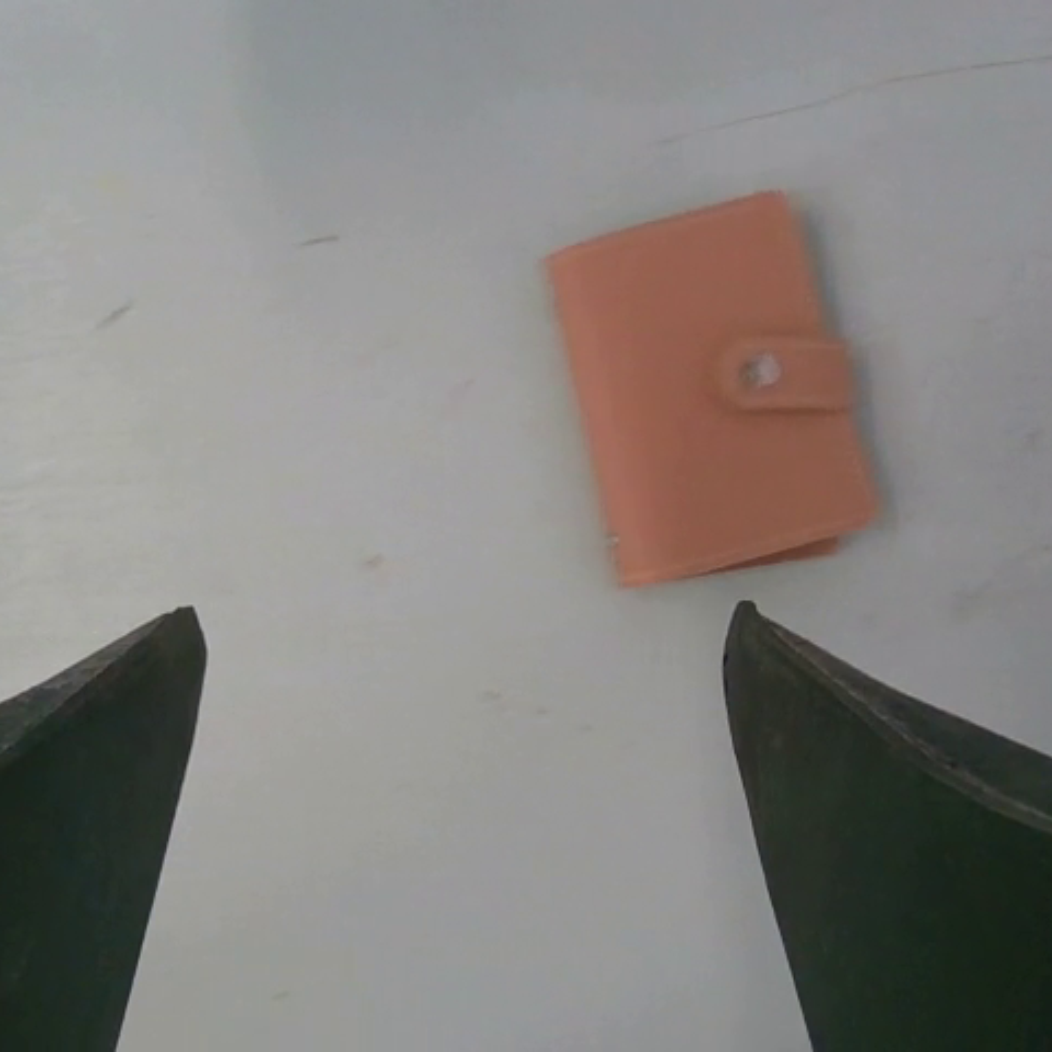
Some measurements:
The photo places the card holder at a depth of 28 cm.
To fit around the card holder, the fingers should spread 8 cm.
